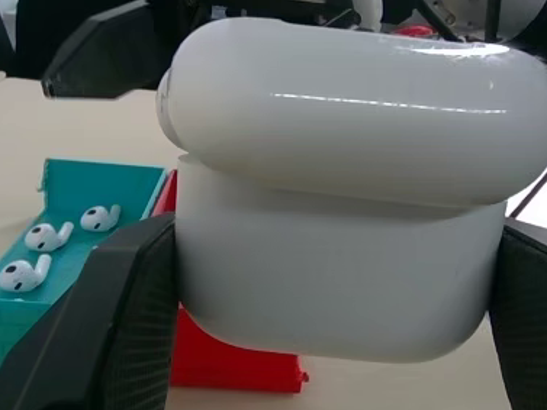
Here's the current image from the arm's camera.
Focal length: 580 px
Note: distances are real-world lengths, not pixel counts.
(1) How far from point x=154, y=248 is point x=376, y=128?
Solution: 0.037 metres
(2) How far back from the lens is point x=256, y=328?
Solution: 0.089 metres
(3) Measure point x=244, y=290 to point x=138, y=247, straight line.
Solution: 0.017 metres
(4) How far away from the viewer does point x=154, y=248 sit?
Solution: 0.084 metres
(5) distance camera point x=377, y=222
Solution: 0.081 metres
